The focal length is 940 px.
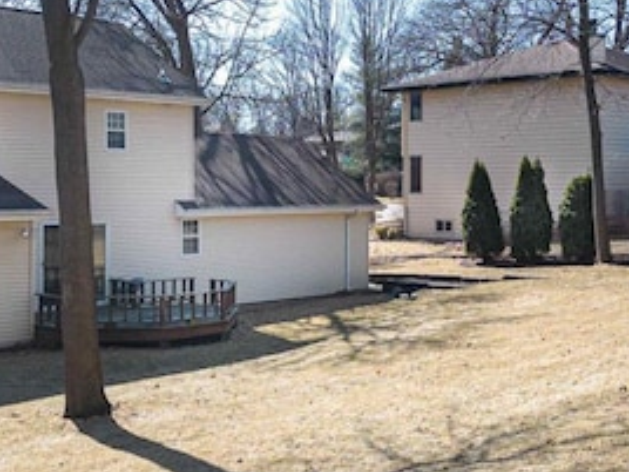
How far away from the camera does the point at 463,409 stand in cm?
921

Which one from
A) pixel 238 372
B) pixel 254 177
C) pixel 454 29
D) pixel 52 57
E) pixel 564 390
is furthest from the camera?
pixel 454 29

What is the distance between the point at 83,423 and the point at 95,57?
36.2ft

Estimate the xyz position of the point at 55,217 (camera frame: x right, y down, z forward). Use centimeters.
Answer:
(-486, -36, 1782)

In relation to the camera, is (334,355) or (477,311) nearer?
(334,355)

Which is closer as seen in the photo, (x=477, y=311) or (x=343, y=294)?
(x=477, y=311)

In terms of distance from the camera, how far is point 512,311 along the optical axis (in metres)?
16.4

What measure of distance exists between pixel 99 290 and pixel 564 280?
9698 millimetres

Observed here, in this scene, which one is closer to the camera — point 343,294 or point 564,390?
point 564,390

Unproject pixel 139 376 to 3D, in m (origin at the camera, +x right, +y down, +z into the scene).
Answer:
(-2.54, 2.05, 13.90)

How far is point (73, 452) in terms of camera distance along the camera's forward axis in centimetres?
970

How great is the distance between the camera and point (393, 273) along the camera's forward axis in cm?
2517

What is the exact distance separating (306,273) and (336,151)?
35.7 m

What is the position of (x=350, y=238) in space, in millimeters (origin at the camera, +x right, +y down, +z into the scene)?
(914, 50, 23330)

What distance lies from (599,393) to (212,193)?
1326 centimetres

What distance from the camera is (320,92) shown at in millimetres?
54179

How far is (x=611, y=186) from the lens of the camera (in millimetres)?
29684

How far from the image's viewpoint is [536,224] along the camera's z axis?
24.2 metres

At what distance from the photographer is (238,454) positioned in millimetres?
8798

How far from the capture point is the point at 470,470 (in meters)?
7.14

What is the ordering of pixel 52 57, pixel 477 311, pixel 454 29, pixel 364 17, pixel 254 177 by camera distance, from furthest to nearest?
1. pixel 364 17
2. pixel 454 29
3. pixel 254 177
4. pixel 477 311
5. pixel 52 57

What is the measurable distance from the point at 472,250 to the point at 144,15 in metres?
13.1

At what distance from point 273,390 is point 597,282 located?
30.8 feet
